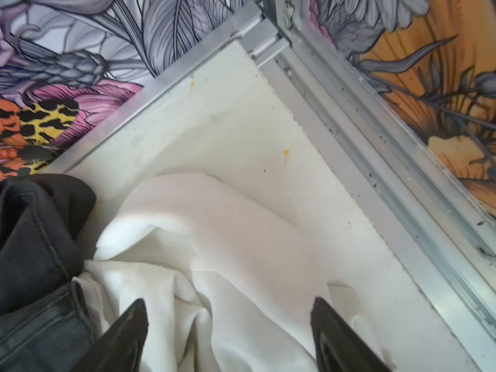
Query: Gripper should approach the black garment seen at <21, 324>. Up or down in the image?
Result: Down
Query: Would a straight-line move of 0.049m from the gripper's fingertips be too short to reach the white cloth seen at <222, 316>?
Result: No
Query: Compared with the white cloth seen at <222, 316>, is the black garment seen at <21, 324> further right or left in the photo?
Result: Left
